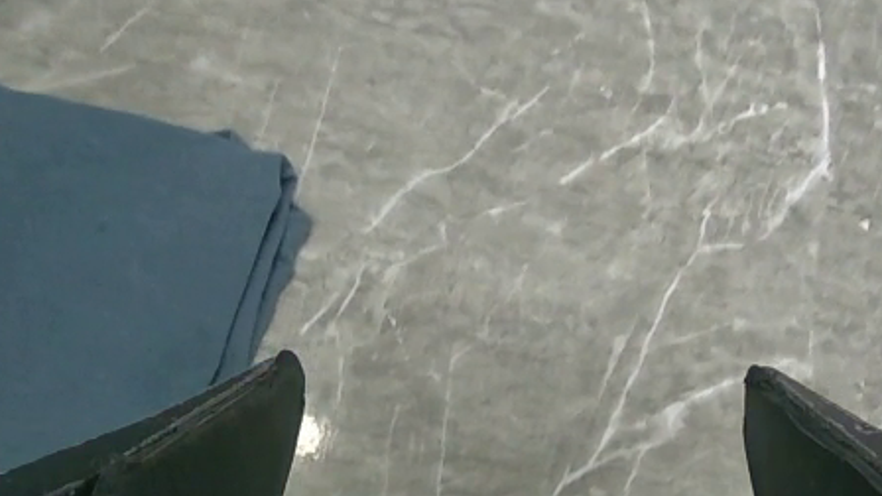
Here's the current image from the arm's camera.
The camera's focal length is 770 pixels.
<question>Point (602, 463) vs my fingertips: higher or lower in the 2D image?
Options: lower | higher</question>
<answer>lower</answer>
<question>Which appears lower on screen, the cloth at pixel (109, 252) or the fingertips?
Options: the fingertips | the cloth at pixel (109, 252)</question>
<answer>the fingertips</answer>
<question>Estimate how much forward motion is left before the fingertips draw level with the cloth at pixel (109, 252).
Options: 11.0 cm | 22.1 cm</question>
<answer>11.0 cm</answer>
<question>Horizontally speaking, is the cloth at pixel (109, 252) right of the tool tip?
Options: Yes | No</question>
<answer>No</answer>
